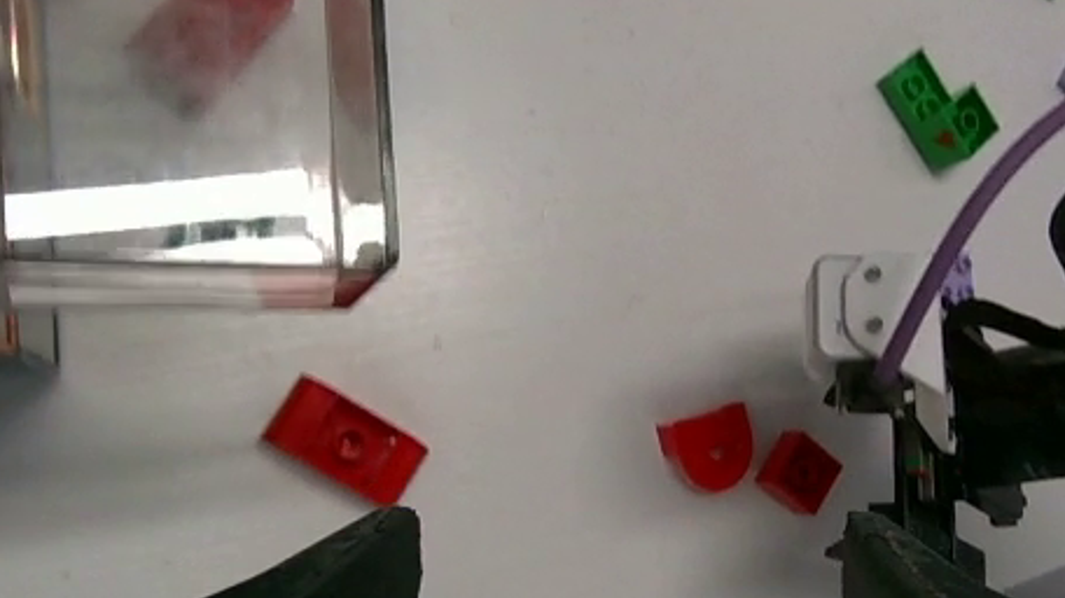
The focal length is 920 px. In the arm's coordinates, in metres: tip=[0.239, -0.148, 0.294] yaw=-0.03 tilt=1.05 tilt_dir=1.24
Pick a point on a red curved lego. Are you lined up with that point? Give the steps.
Red curved lego: at (711, 447)
Spot straight below the gripper: (358, 518)
Gap right in the picture ≈ 0.165 m
Gap up in the picture ≈ 0.035 m
Picture right, in the arm's axes = (cos(yaw), sin(yaw)) = (cos(-0.03), sin(-0.03)) = (1.000, -0.030)
Picture up, in the arm's axes = (-sin(yaw), cos(yaw)) = (0.030, 1.000)
Move = gap right · picture right + gap up · picture up = 0.165 · (1.000, -0.030) + 0.035 · (0.030, 1.000) = (0.166, 0.030) m
Goal = tip + move = (0.239, -0.148) + (0.166, 0.030) = (0.405, -0.118) m
Distance to move = √(0.166² + 0.030²) = 0.169 m
Lined up (within 0.02 m)? 0.169 ≥ 0.02, so no
